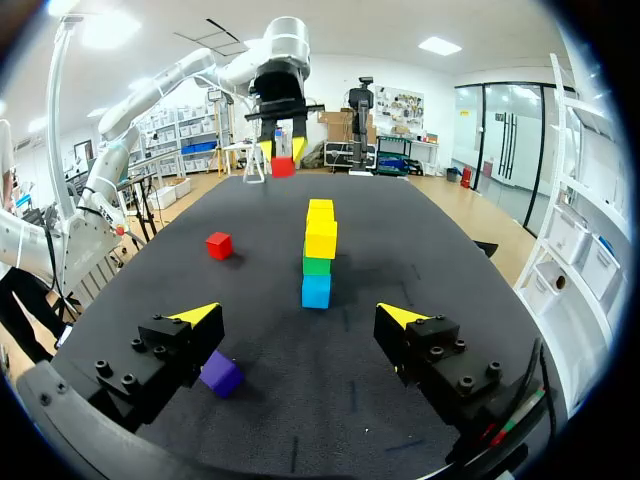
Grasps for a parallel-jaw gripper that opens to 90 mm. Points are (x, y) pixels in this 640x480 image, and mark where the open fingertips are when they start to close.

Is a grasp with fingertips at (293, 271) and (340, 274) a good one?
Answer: No

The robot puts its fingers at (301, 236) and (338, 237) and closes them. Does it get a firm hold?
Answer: Yes

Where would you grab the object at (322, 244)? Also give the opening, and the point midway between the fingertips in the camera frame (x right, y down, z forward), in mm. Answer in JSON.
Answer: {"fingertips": [[298, 237], [341, 238]], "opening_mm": 50, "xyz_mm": [16, 6, 248]}

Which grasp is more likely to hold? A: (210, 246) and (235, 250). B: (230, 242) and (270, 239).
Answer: A

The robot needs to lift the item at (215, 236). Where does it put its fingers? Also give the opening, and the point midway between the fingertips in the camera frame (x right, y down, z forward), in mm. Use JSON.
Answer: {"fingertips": [[202, 250], [241, 247]], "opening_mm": 70, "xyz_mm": [-138, 27, 326]}

